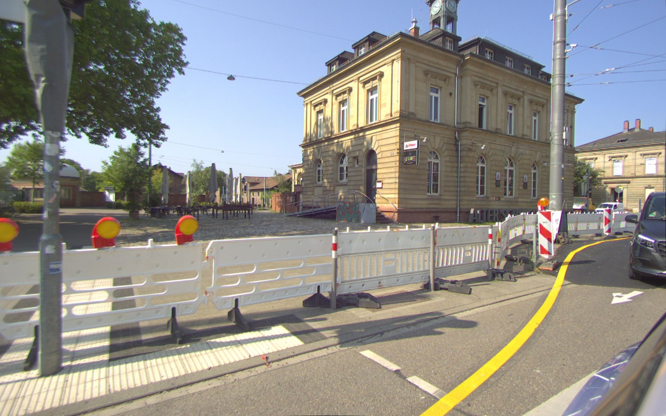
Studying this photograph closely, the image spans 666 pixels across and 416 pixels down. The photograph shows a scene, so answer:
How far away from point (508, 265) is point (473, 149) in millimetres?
15515

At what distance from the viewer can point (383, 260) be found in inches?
336

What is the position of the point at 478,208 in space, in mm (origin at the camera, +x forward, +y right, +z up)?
(22227, 9682, -294)

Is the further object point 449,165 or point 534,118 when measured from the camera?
point 534,118

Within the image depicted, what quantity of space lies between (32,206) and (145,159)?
15.9 metres

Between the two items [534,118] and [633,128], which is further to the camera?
[633,128]

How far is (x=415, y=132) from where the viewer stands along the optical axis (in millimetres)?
19980

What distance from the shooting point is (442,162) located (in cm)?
2173

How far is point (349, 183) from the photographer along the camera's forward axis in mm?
23807

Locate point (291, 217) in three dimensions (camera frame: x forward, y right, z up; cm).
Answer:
(2524, -268, -97)

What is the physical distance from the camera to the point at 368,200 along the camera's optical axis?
22.5m

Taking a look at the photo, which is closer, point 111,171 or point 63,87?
point 63,87

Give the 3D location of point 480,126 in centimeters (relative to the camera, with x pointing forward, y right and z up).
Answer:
(2528, 1114, 552)

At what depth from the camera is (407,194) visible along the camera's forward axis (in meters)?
19.9

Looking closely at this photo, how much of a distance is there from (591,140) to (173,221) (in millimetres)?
61444

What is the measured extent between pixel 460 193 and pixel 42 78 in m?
22.0

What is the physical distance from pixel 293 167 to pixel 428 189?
25298 millimetres

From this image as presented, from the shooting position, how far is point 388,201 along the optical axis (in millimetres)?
20375

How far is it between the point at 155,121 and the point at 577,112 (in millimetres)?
34744

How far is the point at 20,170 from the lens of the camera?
28481 millimetres

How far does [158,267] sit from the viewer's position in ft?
25.2

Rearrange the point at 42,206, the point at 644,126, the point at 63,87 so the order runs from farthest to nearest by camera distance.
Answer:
the point at 644,126 > the point at 42,206 > the point at 63,87

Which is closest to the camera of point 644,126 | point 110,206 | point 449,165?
point 449,165
